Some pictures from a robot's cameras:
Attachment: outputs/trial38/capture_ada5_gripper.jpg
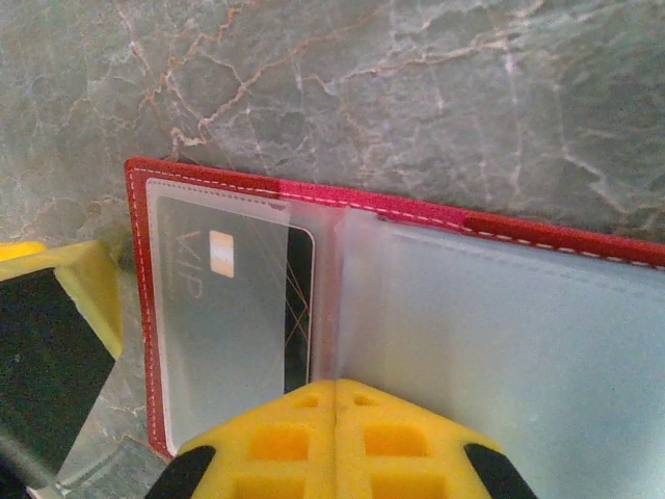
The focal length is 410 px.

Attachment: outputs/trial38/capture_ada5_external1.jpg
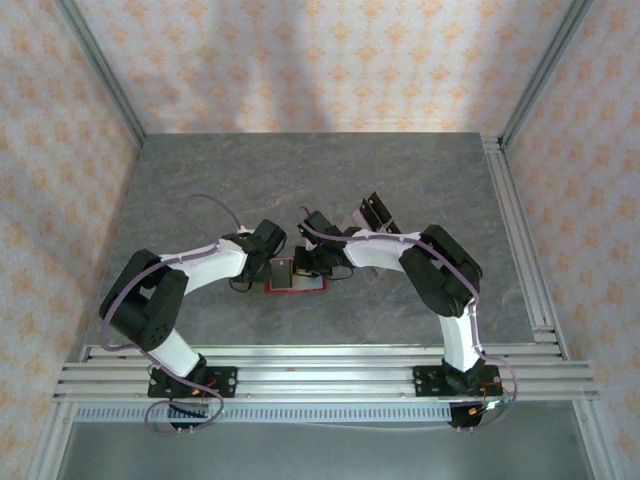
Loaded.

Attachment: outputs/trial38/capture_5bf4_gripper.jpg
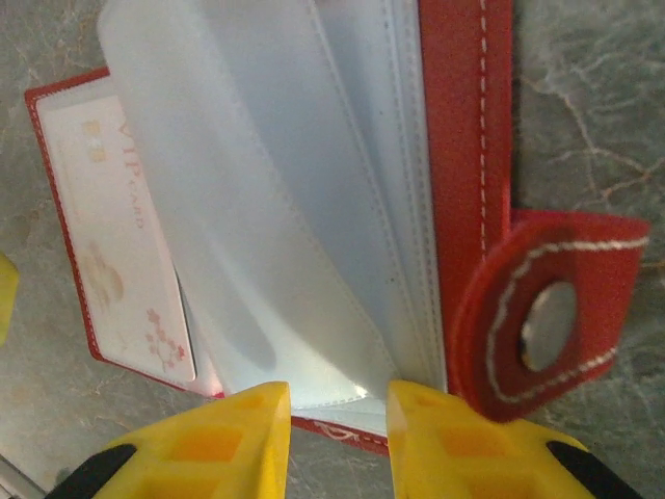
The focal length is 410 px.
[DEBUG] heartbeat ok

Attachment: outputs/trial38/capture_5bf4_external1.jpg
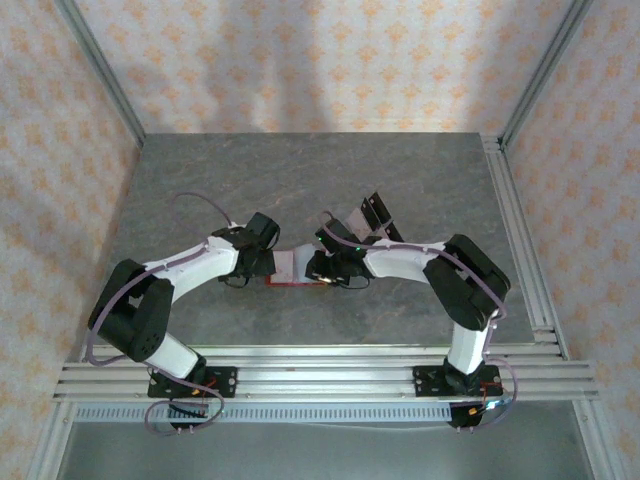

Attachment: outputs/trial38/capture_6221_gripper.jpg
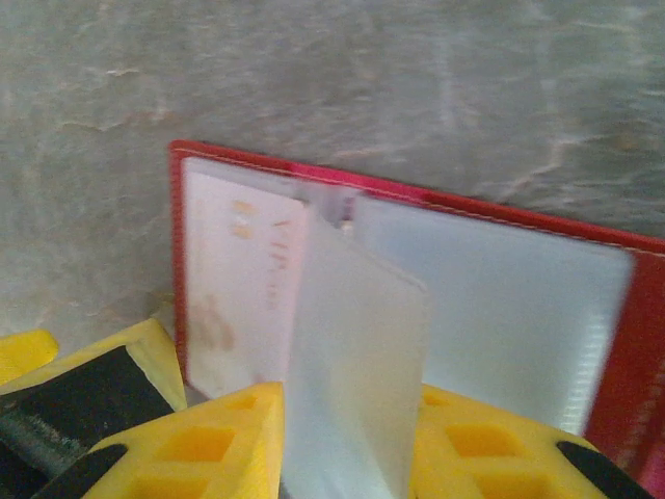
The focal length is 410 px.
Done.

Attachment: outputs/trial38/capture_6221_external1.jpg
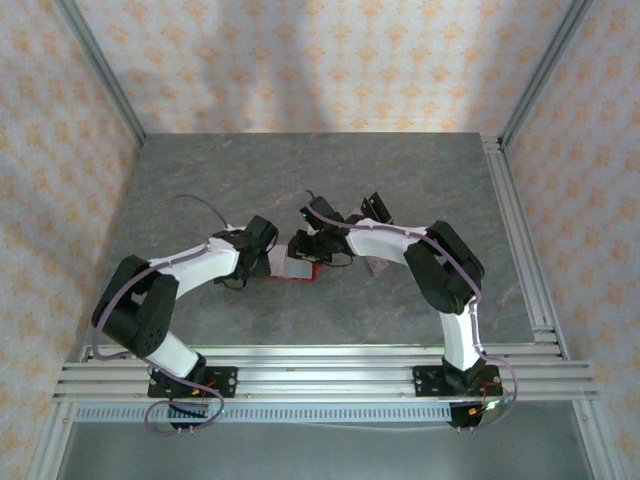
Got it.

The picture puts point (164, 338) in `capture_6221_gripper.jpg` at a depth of 159 mm.
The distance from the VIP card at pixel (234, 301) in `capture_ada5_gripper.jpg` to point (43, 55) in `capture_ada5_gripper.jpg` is 118 mm.
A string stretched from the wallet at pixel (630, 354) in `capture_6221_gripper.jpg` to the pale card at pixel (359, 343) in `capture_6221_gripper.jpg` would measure 56 mm.
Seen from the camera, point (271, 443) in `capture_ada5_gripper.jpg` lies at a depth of 72 mm.
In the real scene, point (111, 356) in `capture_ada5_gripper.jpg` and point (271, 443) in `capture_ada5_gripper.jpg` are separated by 77 mm, point to point.
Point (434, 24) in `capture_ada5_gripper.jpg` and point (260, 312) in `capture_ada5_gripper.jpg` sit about 75 mm from each other.
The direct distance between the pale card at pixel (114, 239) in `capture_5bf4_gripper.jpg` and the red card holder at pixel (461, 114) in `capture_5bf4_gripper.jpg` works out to 111 mm.
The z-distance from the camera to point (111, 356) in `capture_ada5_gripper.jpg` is 124 mm.
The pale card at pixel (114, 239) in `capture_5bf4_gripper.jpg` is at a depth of 128 mm.
